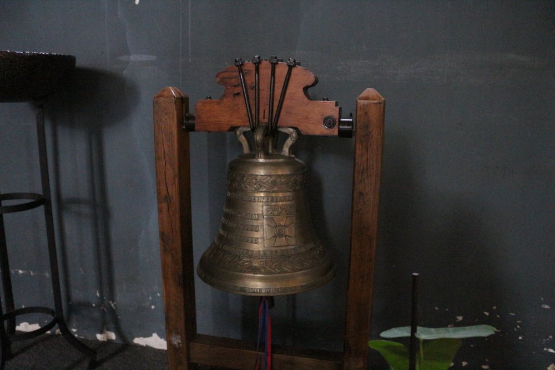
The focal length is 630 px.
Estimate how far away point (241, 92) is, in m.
1.356
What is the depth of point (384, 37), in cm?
159.6
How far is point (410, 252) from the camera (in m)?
1.682
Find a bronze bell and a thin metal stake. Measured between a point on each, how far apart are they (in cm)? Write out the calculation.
Bronze bell: pixel (265, 227), depth ≈ 132.7 cm
Thin metal stake: pixel (271, 90), depth ≈ 132.5 cm
Offset across the image ≈ 28.7 cm
Depth offset = 132.7 − 132.5 = 0.2 cm
Straight-line distance = √(offset across the image² + depth offset²) = √(28.7² + 0.2²) = 28.7 cm
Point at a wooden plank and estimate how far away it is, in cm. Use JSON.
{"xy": [291, 104], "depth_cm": 133.2}
